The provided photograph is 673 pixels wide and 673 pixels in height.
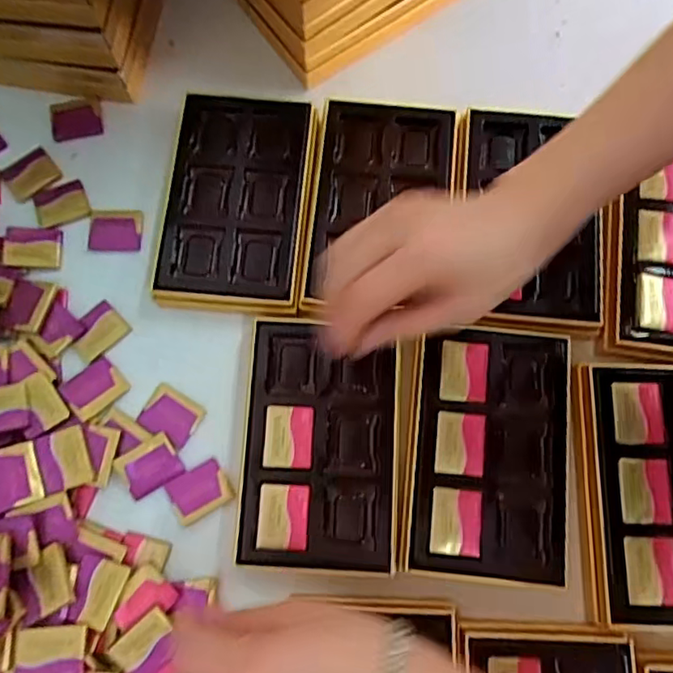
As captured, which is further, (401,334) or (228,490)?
(228,490)

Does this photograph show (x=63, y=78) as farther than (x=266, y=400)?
Yes

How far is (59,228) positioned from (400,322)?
29.9cm

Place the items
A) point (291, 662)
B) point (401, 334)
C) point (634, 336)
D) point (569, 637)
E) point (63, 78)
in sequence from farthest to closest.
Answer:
point (63, 78) → point (634, 336) → point (569, 637) → point (401, 334) → point (291, 662)

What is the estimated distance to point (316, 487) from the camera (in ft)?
1.239

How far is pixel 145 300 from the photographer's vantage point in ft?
1.429

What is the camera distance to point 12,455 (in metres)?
0.387

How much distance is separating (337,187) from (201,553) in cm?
27.5

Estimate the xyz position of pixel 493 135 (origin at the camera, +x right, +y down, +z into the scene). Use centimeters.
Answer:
(11.9, -15.2, 44.1)

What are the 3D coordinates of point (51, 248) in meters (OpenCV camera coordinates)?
(-0.216, -0.067, 0.440)

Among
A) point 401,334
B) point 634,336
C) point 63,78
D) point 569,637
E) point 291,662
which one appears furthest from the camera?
point 63,78

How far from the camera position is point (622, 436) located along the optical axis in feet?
1.265

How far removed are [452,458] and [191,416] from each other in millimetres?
183

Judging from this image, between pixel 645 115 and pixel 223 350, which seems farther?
pixel 223 350

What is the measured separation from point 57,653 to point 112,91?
40.4 centimetres

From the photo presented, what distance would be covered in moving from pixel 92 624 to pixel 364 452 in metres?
0.201

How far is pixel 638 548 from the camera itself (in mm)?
364

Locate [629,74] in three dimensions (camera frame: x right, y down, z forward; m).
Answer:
(0.157, -0.140, 0.311)

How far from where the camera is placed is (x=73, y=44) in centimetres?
42.6

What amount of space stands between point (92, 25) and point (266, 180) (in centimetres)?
16.0

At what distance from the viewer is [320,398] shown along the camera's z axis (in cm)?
39.0

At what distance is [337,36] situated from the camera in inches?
17.46

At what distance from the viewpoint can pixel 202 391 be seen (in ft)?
1.373
